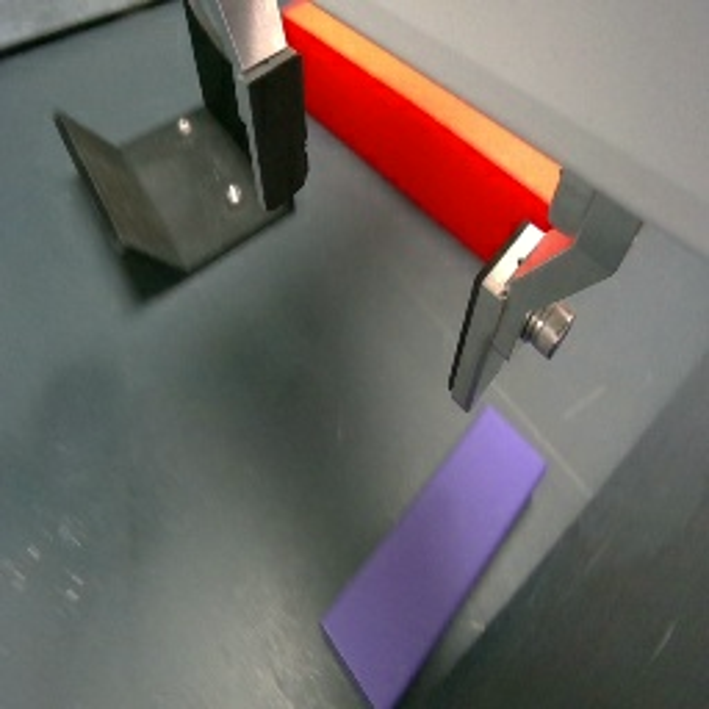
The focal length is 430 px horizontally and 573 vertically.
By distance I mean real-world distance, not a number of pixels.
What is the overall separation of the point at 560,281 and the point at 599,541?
0.110 m

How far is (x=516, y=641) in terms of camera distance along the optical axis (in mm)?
152

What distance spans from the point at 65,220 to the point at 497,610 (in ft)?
1.005

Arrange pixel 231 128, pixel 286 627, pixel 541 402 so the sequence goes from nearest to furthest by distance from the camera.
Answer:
1. pixel 286 627
2. pixel 541 402
3. pixel 231 128

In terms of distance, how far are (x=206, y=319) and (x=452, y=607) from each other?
16.9 cm

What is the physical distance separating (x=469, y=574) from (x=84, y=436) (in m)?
0.183

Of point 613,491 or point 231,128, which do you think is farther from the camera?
point 231,128

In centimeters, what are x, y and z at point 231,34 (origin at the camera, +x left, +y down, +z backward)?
(3.8, -7.9, -14.1)

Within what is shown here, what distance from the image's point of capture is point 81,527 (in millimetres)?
189

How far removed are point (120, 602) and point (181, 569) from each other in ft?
0.082

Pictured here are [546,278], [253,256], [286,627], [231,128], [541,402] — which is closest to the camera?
[546,278]

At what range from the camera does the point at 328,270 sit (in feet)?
0.855

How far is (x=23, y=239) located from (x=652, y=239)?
0.402 m

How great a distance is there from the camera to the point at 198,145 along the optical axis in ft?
1.013

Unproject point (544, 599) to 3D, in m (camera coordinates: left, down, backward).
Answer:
(-0.073, 0.068, -0.159)

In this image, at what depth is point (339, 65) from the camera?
0.289m

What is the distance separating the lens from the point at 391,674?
0.145 meters

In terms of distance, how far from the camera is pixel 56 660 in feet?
0.542

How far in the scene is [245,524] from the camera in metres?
0.189

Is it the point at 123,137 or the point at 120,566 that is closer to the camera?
the point at 120,566

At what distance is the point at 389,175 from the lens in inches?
11.71

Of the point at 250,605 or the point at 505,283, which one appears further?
the point at 250,605

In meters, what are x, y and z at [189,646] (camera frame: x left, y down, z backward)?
(0.061, 0.086, -0.167)
